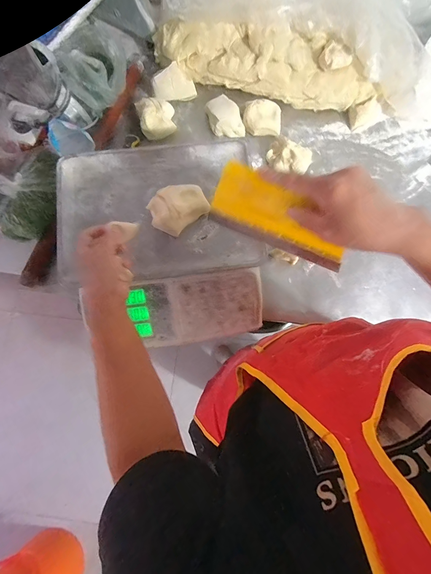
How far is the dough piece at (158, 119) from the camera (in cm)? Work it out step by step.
Endpoints: (155, 98), (155, 141)
Physical size ≈ 9.4 cm
Apparent size = 141 − 98 = 43 px
Focal length ≈ 280 px
Distance from the camera = focal length × physical size ÷ apparent size = 280 × 9.4 ÷ 43 = 61.2 cm
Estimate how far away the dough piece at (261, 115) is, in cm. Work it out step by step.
Endpoints: (242, 117), (281, 117)
Physical size ≈ 8.4 cm
Apparent size = 281 − 242 = 39 px
Distance from the camera = focal length × physical size ÷ apparent size = 280 × 8.4 ÷ 39 = 60.3 cm
